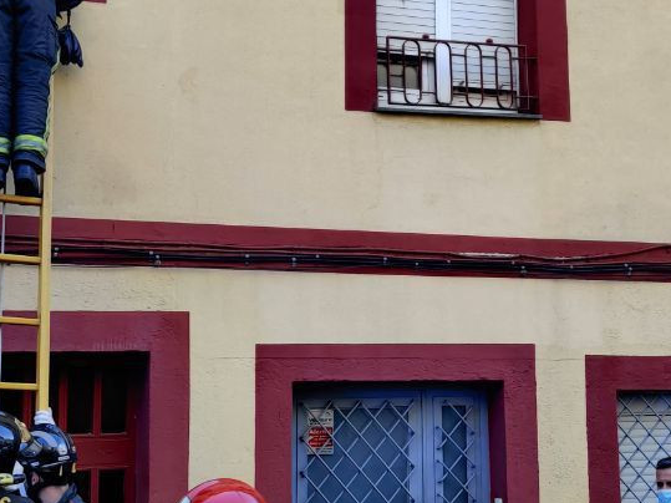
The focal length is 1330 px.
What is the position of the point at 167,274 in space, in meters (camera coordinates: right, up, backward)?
(-0.92, -0.12, -7.38)

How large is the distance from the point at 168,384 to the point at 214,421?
1.10 ft

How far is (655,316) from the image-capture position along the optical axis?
841cm

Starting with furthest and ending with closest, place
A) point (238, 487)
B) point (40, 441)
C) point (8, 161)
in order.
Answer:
point (8, 161) → point (40, 441) → point (238, 487)

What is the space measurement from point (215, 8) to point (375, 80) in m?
1.05

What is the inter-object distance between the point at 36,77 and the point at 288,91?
1621 mm

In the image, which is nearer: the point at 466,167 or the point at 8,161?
the point at 8,161

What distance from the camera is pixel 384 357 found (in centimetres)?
779

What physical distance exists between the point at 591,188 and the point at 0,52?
3766 mm

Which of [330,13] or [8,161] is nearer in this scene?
[8,161]

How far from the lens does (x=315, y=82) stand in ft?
25.8

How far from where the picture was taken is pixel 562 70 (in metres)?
8.42

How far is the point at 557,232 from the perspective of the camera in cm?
825

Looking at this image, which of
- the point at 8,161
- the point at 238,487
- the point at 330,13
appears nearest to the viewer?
the point at 238,487

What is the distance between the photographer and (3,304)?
6.99 meters

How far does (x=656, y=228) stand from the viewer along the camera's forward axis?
8496 millimetres

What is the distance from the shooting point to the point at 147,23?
753 centimetres

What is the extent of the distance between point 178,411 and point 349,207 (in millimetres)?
1550

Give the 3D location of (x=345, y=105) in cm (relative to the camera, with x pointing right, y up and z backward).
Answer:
(6, 87, -790)

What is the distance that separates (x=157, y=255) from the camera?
7350 mm

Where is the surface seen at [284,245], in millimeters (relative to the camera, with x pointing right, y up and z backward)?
(-290, 34, -7647)

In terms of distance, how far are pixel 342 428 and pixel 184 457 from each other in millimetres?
1061
